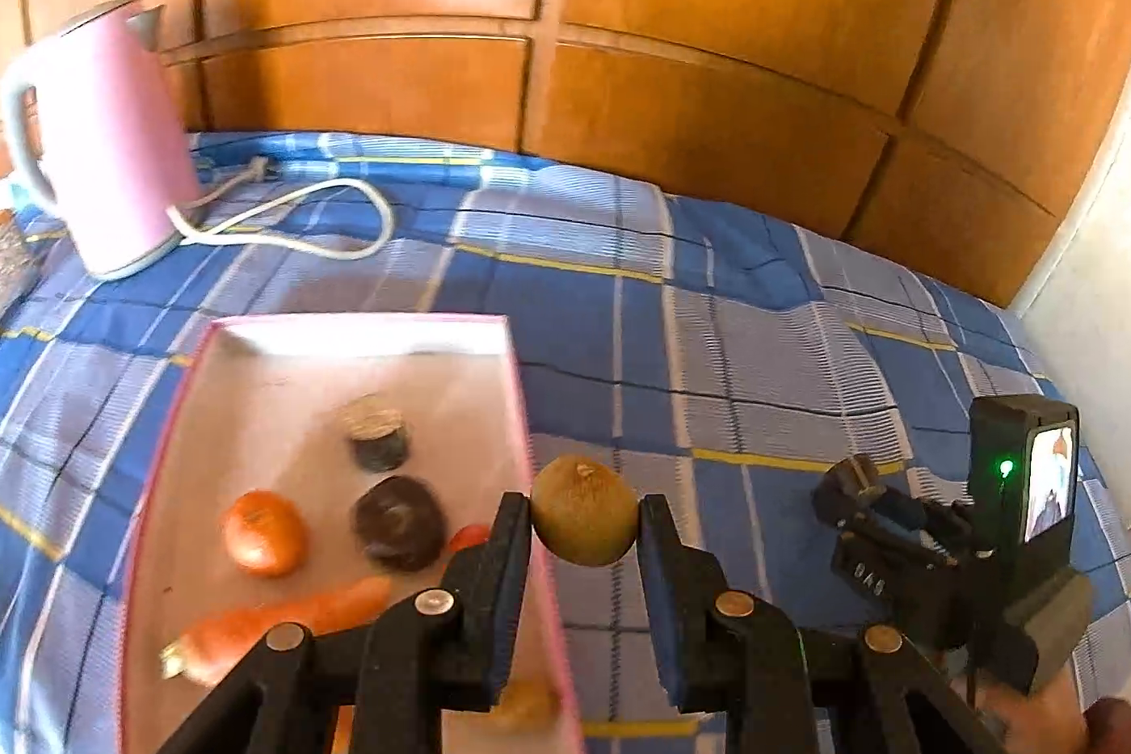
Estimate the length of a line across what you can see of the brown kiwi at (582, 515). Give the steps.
Physical size ≈ 2.5 cm
Opposite edges: (569, 562), (598, 462)
Size in the image = sqrt((598 - 569)^2 + (562 - 462)^2) = 104 px
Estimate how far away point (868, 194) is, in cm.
47.6
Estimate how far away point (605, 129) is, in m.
0.445
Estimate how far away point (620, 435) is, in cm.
28.4
